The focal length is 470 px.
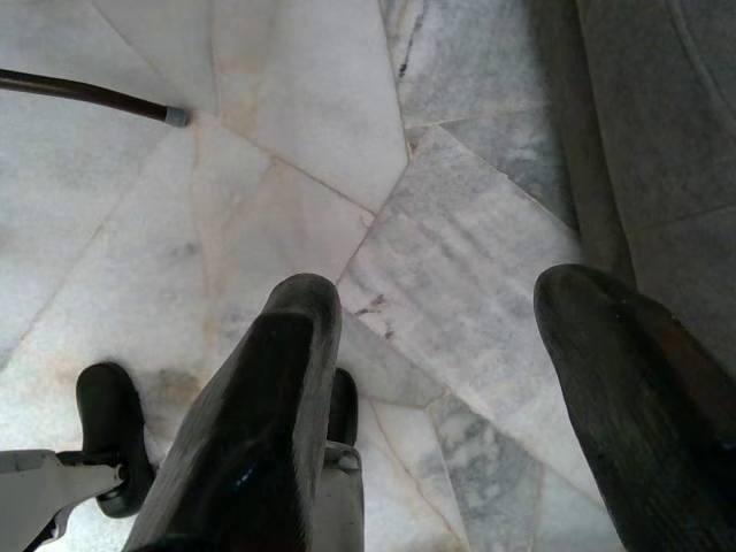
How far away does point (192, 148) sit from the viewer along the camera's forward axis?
0.652m

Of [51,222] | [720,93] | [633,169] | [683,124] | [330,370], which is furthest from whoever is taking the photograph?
[51,222]

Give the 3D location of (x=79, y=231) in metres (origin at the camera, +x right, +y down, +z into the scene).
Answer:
(-0.402, -0.055, 0.636)

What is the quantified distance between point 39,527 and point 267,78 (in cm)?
58.2

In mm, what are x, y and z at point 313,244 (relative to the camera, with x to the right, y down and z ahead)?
(-80, -38, 651)

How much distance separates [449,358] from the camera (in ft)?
2.123

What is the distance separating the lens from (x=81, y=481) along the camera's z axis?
1.571ft

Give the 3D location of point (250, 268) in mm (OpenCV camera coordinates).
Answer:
(-168, -4, 644)

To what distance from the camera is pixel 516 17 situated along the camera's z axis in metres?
0.686

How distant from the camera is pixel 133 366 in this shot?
2.050 ft

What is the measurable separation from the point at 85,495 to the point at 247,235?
353 mm

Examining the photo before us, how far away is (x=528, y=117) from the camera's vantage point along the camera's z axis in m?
0.674

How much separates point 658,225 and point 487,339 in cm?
30.2

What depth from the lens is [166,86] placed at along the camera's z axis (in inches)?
25.80

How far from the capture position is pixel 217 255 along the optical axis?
2.110 feet

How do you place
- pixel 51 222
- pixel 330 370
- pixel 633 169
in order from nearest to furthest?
pixel 330 370 < pixel 633 169 < pixel 51 222

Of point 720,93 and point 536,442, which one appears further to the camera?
point 536,442

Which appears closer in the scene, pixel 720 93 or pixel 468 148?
pixel 720 93

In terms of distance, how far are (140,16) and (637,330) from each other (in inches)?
31.12

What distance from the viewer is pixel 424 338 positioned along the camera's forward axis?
25.50 inches

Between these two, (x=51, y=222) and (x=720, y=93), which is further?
(x=51, y=222)

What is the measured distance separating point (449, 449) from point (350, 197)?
1.236 ft

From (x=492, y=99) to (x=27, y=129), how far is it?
2.172 feet
